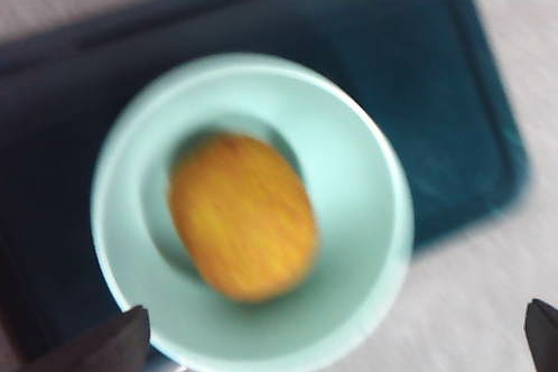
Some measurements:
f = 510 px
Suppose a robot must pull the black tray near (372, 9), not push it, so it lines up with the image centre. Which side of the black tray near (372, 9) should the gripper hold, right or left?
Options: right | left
left
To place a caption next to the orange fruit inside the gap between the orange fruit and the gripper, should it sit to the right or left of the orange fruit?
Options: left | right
right
